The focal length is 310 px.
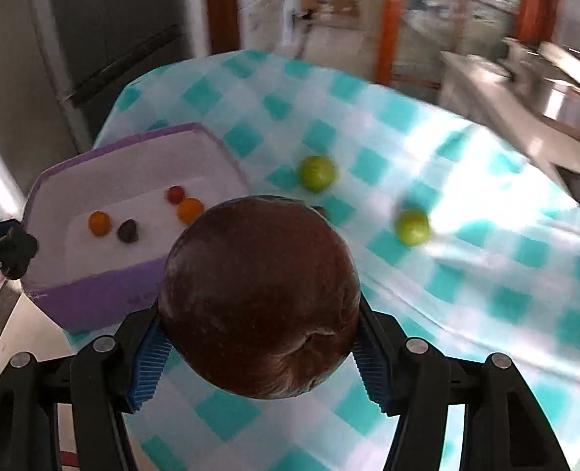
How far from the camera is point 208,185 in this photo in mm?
529

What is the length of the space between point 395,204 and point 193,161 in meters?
0.368

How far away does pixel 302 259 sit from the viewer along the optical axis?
8.7 centimetres

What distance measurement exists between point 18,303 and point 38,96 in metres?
1.045

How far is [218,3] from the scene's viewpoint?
38.95 inches

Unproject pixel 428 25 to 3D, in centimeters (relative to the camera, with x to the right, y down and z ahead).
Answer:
(65.7, -91.7, 102.6)

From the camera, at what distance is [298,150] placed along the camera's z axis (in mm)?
572

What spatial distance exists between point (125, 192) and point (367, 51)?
2.378 metres

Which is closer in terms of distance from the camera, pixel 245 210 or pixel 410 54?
pixel 245 210

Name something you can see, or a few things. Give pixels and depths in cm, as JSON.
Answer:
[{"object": "bin", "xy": [101, 307], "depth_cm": 31.2}, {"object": "large dark red-brown fruit", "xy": [261, 297], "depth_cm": 8.0}]

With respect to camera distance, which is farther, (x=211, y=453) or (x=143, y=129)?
(x=143, y=129)

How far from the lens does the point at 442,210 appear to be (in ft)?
1.544

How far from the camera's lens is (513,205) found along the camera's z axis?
1.334 ft

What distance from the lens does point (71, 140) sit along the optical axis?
2.198ft

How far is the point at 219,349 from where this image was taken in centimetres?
8.1

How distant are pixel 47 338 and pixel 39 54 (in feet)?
3.606

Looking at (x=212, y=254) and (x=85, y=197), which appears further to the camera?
(x=85, y=197)

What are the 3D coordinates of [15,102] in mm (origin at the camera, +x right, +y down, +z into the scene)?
(-817, -384, 565)
